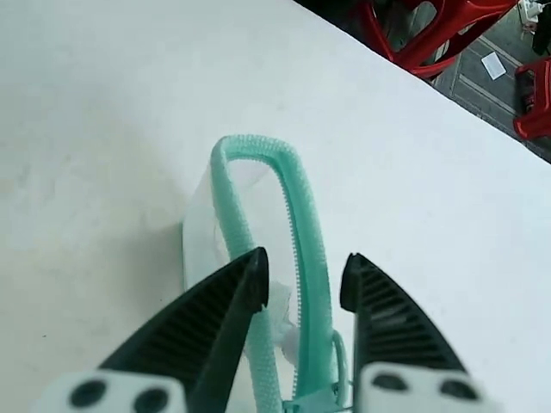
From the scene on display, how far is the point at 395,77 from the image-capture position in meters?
0.358

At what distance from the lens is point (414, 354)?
0.290 ft

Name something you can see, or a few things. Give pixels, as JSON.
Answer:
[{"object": "mint-green zip", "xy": [306, 224]}]

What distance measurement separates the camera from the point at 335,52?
0.342 metres

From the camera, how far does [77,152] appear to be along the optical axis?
10.98 inches

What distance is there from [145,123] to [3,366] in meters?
0.195

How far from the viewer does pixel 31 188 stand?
0.885 ft

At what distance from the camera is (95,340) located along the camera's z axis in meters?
0.279

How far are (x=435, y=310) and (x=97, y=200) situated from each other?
0.307 meters

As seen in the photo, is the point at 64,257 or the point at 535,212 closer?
the point at 64,257

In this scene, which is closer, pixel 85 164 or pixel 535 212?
pixel 85 164

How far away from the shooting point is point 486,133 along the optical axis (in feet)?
1.269

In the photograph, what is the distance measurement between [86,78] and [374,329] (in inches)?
10.96

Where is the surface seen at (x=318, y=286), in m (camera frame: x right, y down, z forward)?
(0.013, 0.031, 0.149)

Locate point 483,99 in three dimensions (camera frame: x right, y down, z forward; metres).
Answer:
(0.797, -0.431, 1.564)

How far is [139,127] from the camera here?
292 millimetres

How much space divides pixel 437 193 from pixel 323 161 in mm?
119
